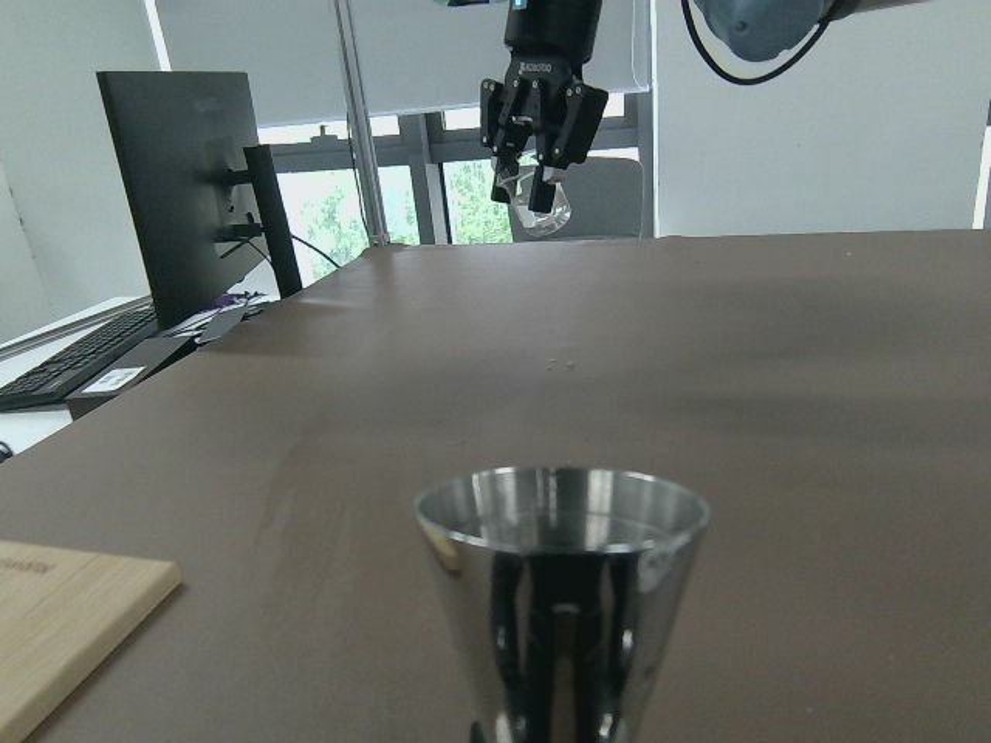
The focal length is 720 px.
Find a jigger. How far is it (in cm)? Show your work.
Position in the image: (562, 564)
Opposite edges: (443, 605), (677, 605)
Size in the image = 677 − 443 = 234 px
Actual size ≈ 3.6 cm
Distance from the camera = focal length × actual size ÷ size in the image = 720 × 3.6 ÷ 234 = 11.1 cm
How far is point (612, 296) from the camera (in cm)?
100.1
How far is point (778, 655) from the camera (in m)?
0.385
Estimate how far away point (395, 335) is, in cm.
93.2
